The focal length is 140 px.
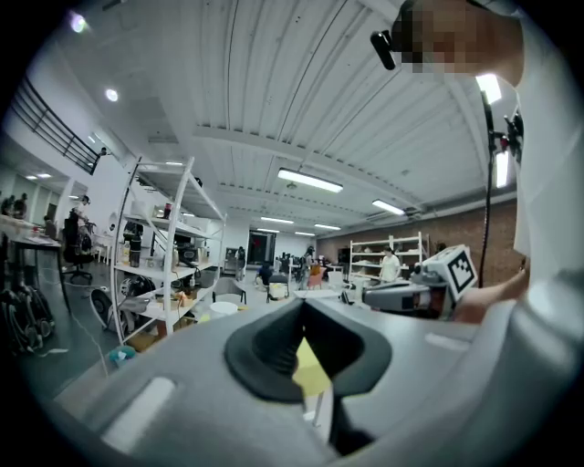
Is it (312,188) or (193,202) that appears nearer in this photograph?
(193,202)

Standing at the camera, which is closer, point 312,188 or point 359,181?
point 359,181

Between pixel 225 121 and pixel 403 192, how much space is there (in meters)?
3.922

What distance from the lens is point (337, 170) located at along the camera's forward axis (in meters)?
2.165

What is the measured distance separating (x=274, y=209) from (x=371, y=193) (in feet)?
11.032

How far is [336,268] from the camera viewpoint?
5689 mm

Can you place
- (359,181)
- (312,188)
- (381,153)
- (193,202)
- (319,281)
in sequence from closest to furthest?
1. (193,202)
2. (381,153)
3. (359,181)
4. (312,188)
5. (319,281)

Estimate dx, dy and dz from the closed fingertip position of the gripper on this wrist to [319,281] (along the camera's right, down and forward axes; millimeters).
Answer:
(687, 1644, 4402)

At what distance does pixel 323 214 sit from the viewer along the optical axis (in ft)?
17.018

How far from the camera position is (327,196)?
12.387 ft

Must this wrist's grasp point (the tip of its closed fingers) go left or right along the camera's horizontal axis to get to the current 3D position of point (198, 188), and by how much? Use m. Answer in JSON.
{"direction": "left", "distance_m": 1.033}

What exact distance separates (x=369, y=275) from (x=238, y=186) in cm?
526.5

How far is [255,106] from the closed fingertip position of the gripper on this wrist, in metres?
2.017

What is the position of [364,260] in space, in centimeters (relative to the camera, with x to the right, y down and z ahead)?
(262.1, 115.9, 519.2)

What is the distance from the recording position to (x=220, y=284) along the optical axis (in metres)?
1.973

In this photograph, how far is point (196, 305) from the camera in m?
1.876

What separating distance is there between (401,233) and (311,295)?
3.667 meters

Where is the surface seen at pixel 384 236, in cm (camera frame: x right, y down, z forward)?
(314.4, 18.4, 462.3)

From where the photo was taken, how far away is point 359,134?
5.243 ft

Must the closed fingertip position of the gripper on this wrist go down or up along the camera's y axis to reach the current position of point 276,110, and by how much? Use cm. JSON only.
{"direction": "up", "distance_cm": 152.9}

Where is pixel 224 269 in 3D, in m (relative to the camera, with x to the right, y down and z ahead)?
(-3.279, 1.650, 5.445)

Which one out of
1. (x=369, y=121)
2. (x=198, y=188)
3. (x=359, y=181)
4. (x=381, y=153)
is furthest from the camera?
(x=359, y=181)

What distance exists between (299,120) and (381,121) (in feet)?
3.465

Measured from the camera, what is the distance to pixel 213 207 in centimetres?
184.1

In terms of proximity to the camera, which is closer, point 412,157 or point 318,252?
point 412,157

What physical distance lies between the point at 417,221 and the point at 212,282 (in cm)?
564.4

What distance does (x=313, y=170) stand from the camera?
256.8 cm
